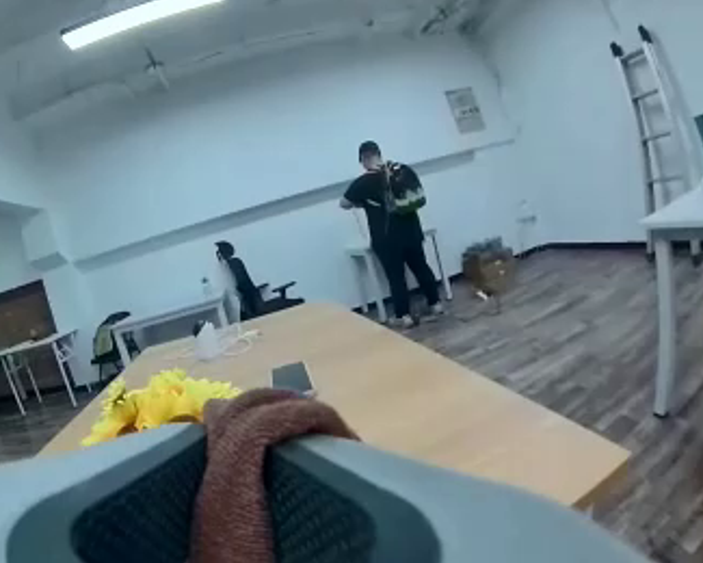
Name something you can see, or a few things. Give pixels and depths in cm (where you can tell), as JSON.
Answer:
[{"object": "yellow blooms", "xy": [154, 403], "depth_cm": 26.2}, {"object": "cloth", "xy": [241, 551]}]

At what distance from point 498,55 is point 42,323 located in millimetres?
6265

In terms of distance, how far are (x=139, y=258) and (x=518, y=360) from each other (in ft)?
11.07

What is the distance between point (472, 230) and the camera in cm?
396.1

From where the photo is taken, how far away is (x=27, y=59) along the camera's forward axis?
4.854 ft

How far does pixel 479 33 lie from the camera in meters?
3.66

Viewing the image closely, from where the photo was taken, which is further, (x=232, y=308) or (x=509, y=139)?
(x=509, y=139)

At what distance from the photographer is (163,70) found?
7.909 ft

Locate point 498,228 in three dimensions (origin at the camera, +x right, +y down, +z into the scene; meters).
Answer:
(1.796, -0.610, 4.063)

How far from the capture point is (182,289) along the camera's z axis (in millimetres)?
3087

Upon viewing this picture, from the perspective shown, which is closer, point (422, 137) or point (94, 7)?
point (94, 7)

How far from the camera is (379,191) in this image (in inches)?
107.64

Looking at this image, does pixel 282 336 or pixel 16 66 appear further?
pixel 16 66

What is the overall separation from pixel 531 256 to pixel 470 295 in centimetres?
141.9

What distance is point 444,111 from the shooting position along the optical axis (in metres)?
3.72

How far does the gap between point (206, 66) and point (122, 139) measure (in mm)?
1209

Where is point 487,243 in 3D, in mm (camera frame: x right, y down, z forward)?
(1563, -410, 3856)

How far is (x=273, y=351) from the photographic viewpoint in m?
0.87
